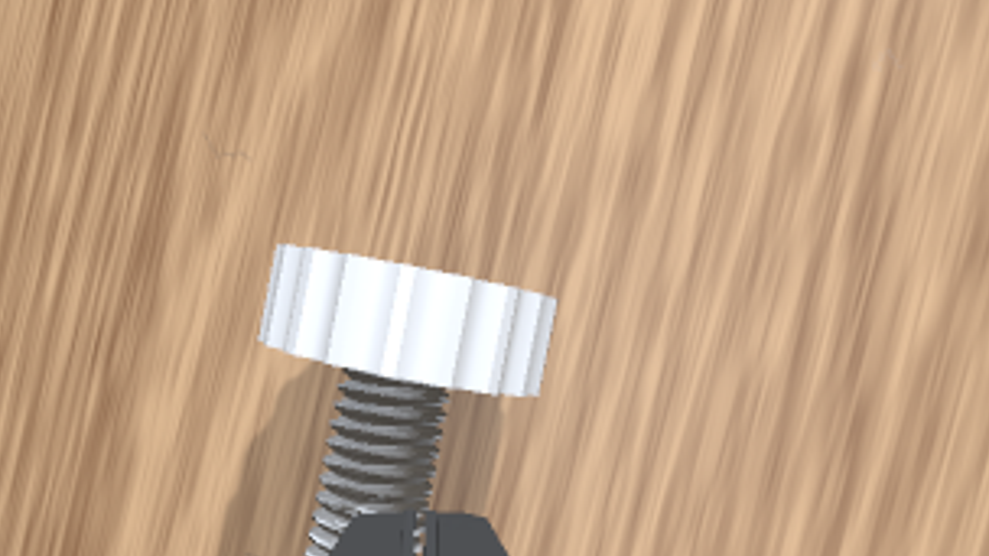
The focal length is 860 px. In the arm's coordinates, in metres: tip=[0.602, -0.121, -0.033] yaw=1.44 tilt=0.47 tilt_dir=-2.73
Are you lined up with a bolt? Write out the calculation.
Bolt: at (401, 343)
Where the gripper would land: (478, 481)
Gap right in the image ~ -0.002 m
Gap up in the image ~ 0.021 m
Image right, in the arm's axes = (cos(yaw), sin(yaw)) = (cos(1.44), sin(1.44)) = (0.130, 0.991)
Image up, in the arm's axes = (-sin(yaw), cos(yaw)) = (-0.991, 0.130)
Move = gap right * image right + gap up * image up = -0.002 * (0.130, 0.991) + 0.021 * (-0.991, 0.130) = (-0.021, 0.001) m
New position = tip + move = (0.602, -0.121) + (-0.021, 0.001) = (0.581, -0.120) m
Length of the move = sqrt((-0.021)**2 + 0.001**2) = 0.021 m
Lined up (within 0.02 m)? 0.021 >= 0.02, so no
